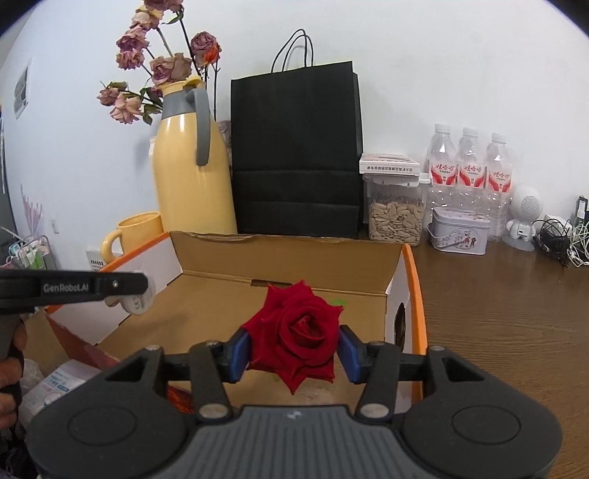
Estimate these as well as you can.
does the point at (411, 272) sit further than 12 cm away from the lens
Answer:
Yep
Is the point at (510, 199) more distant from the camera than 100 cm?
Answer:
Nope
I need the actual distance from the point at (326, 242) to the point at (144, 92), not the on-screen one. I need it in centimeters.
Answer:
~54.7 cm
How far does the point at (326, 242) lie from the point of view of this shot? I need it in centimeters.
Answer:
~31.4 cm
In this picture, how far from the camera is the point at (144, 92)? I need it in centimeters.
Answer:
~45.9 cm
So is the point at (210, 151) further from the camera than 18 cm, would you say?
Answer:
Yep
So how far away from us is the point at (224, 167) in this picture? I need it in centimeters.
Answer:
~44.1 cm
Length of the straight line joining the point at (500, 173) and the point at (510, 199)? I need it in centimeters.
Answer:
~6.3 cm
